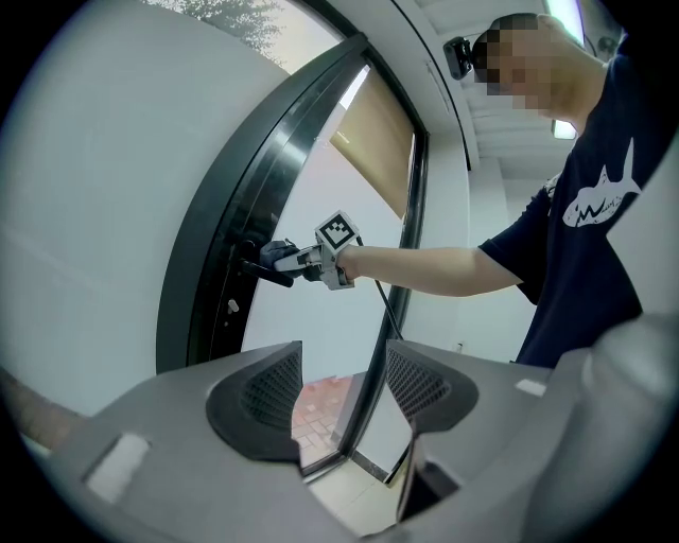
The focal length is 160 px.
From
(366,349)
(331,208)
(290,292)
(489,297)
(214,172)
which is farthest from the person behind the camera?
(489,297)

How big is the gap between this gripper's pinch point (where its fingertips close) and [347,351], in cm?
61.5

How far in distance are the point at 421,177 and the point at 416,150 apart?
29.7cm

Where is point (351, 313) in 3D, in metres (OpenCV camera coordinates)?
(0.040, 0.179, 0.645)

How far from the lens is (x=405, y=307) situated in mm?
876

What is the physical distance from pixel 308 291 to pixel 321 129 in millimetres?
547

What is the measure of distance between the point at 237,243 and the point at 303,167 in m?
0.30

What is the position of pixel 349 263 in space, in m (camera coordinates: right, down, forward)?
(0.016, -0.014, 0.337)

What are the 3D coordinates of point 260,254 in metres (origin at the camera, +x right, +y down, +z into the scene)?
(-0.182, -0.036, 0.334)

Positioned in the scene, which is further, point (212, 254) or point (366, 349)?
point (366, 349)

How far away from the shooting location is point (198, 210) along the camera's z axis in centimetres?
21.8

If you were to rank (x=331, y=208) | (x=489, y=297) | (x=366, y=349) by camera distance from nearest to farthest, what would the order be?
(x=331, y=208), (x=366, y=349), (x=489, y=297)

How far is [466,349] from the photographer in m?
0.89

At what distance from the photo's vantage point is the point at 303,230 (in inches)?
17.92

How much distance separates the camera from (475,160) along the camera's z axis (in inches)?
45.38

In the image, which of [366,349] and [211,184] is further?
[366,349]

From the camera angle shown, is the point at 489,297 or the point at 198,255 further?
the point at 489,297

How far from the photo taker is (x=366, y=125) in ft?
1.88

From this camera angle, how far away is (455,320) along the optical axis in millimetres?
739

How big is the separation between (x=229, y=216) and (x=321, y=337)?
464mm

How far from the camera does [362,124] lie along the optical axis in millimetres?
555

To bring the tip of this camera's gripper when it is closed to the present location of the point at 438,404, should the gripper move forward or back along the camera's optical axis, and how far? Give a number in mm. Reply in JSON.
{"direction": "back", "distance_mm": 62}

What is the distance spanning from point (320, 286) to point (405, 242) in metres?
0.66

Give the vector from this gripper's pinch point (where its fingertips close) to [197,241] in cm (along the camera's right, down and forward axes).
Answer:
(-26.2, -10.4, 11.4)

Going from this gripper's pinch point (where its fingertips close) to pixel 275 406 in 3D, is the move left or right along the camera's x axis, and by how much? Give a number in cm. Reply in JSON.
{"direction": "left", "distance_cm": 4.1}

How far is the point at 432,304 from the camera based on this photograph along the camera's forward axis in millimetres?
816

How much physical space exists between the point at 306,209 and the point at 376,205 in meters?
0.38
